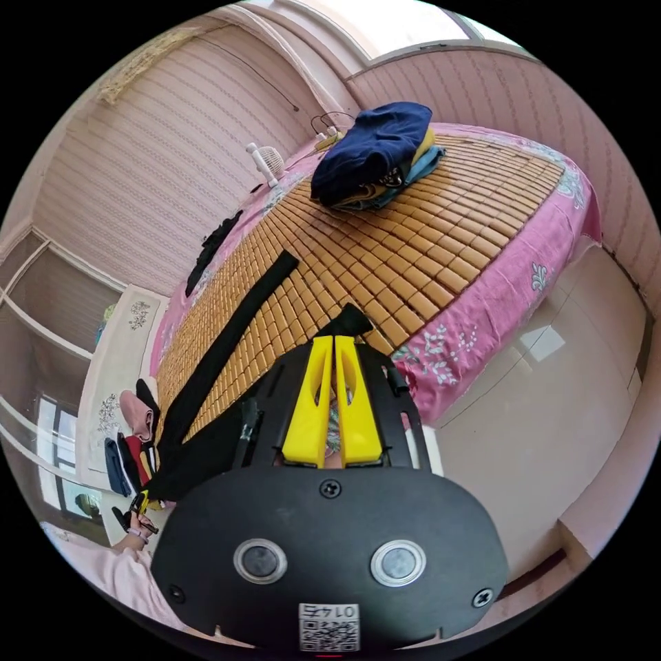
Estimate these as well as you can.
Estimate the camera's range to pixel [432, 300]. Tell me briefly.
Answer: Pixel [432, 300] has a depth from the camera of 0.284m.
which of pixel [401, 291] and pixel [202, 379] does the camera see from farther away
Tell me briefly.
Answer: Between pixel [401, 291] and pixel [202, 379], the more distant from the lens is pixel [202, 379].
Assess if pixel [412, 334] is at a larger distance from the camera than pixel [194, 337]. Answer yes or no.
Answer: no
